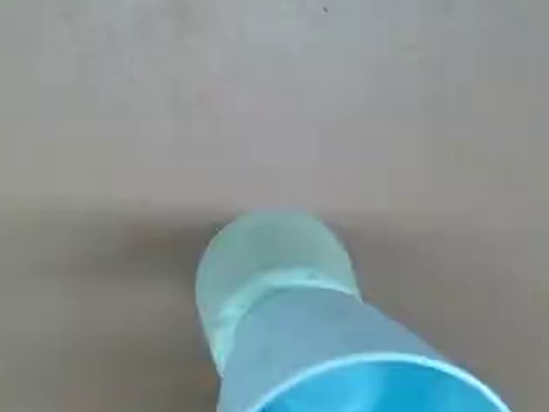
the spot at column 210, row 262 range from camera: 11.7 inches
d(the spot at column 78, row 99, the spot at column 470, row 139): 7.0 inches
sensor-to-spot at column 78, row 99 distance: 11.7 inches
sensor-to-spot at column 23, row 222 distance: 11.9 inches
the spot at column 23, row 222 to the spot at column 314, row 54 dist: 5.9 inches
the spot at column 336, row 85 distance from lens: 12.0 inches
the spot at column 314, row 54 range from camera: 11.9 inches
